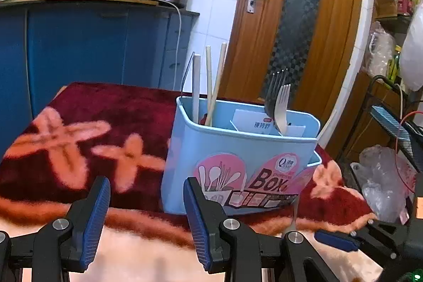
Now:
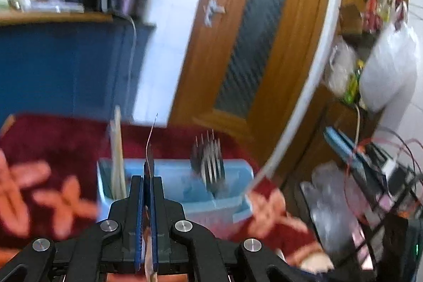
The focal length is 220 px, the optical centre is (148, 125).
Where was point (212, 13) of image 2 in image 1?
[254, 0]
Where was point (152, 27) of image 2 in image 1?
[196, 15]
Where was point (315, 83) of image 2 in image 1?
[357, 70]
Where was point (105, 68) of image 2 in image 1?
[152, 53]
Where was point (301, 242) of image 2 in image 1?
[360, 210]
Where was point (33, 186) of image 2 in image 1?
[92, 141]
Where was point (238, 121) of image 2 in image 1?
hidden
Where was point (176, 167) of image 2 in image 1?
[250, 108]
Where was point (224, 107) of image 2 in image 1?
hidden
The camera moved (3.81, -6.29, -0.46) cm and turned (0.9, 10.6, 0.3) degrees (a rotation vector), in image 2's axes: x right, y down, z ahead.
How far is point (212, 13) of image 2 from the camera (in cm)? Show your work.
Match in image 1: (254, 0)
Lens distortion: too large to triangulate
Estimated depth ≈ 121.0 cm
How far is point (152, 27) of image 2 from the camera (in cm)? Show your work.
Match in image 1: (196, 15)
Lens distortion: too large to triangulate
Estimated depth ≈ 144.1 cm
